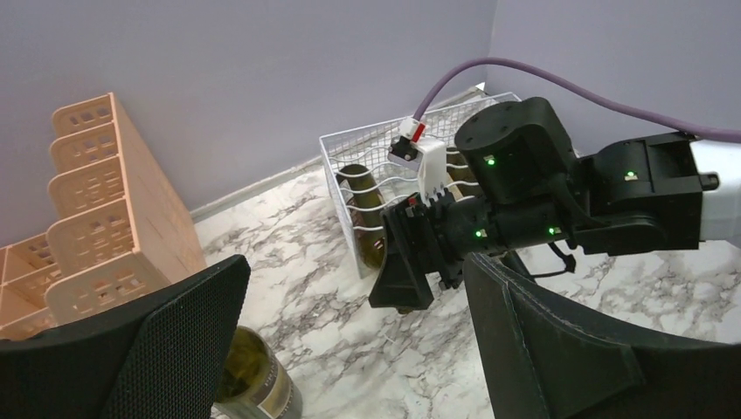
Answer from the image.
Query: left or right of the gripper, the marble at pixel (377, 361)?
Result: Right.
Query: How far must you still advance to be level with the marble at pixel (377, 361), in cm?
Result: About 10.3 cm.
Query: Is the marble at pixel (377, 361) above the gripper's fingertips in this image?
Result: No.
